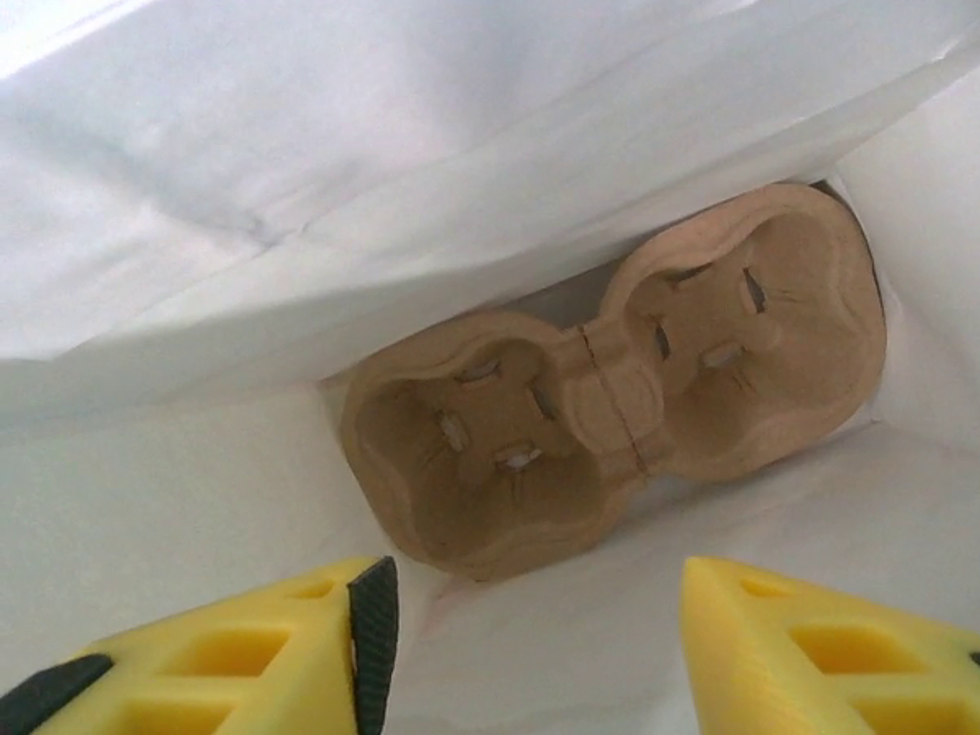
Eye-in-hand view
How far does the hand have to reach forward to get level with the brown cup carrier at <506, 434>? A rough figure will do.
17 cm
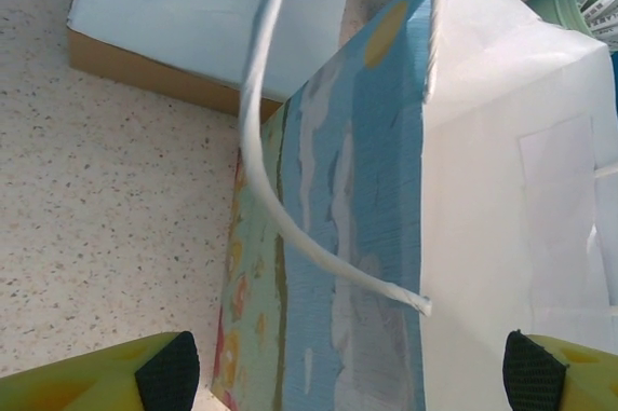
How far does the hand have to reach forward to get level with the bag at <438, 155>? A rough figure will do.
22 cm
